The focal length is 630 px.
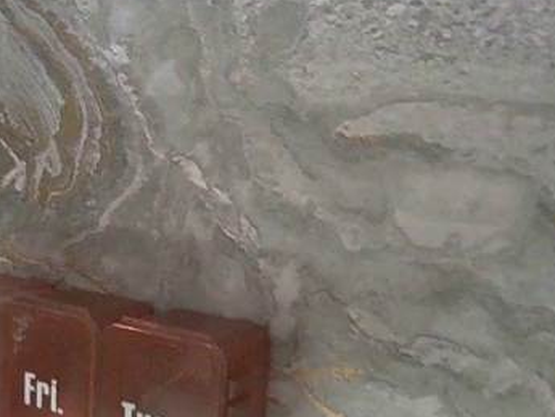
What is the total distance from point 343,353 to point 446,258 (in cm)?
2.8

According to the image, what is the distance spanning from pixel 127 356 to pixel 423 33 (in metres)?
0.08

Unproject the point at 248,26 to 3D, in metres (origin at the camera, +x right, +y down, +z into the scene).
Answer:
(-0.006, -0.037, 0.131)

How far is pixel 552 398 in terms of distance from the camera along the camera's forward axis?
0.11 m

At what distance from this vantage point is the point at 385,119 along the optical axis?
4.71 inches

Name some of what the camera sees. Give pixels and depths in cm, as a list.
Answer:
- grey marbled bench (480, 95): 11.2 cm

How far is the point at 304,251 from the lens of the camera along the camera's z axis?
0.13 metres

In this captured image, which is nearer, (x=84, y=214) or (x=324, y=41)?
(x=324, y=41)

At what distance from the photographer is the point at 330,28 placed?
12.3 centimetres

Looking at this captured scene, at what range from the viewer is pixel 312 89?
125 mm

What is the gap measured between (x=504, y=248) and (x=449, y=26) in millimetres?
41

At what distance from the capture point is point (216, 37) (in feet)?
0.44

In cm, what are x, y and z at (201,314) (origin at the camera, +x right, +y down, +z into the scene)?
(-1.6, 2.3, 13.3)

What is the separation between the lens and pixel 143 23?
0.464ft

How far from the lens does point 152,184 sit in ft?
0.47

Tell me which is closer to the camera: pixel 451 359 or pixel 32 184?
pixel 451 359

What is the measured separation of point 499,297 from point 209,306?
0.06 metres
